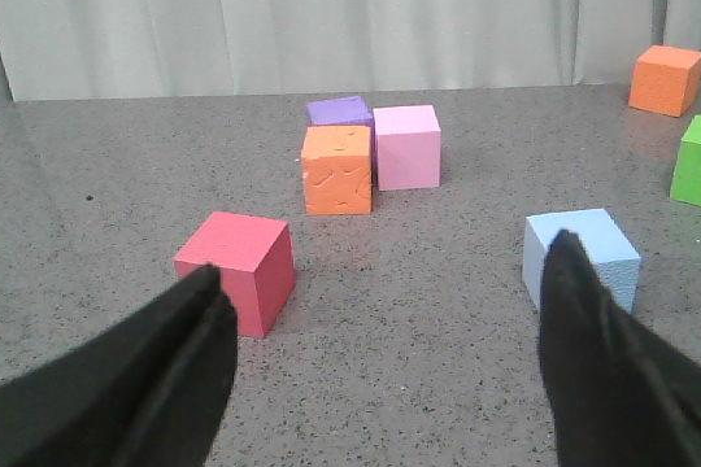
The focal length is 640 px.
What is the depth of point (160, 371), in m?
0.083
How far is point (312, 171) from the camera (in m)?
0.559
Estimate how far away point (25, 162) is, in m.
0.693
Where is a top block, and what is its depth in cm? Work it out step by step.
Location: (666, 73)
Endpoints: (633, 73), (698, 86)
Apparent size = √((698 - 633)² + (86 - 73)²) = 66 px
Actual size ≈ 7.7 cm
Depth = focal length × actual size / apparent size = 640 × 7.7 / 66 = 74.7 cm
